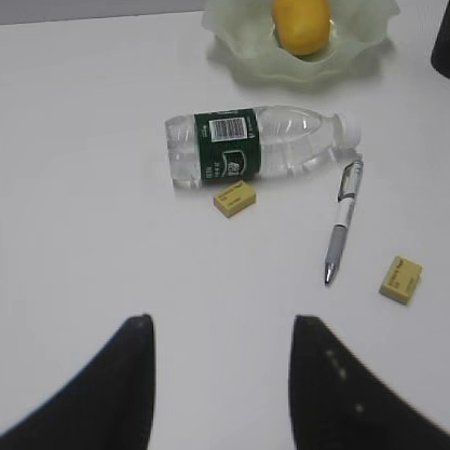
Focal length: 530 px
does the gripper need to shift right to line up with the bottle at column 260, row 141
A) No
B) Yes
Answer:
B
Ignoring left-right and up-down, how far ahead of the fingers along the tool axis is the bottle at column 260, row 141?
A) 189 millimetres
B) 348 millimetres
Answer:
B
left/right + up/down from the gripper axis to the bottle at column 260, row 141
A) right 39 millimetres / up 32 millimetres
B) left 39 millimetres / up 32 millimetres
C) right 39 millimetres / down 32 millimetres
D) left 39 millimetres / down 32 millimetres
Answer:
C
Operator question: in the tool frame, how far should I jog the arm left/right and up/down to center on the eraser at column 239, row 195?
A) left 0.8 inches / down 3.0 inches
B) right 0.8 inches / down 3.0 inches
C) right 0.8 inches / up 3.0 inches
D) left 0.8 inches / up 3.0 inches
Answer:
B
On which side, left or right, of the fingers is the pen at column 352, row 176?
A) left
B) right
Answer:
B
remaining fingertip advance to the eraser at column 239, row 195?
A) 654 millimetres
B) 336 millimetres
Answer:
B
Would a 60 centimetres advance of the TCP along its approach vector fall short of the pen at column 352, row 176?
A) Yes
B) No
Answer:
B
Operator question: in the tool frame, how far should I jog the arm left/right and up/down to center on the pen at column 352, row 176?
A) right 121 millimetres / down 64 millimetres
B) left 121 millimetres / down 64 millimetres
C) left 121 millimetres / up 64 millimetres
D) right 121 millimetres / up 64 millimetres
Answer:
A
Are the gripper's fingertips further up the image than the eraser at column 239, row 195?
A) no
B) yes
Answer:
A
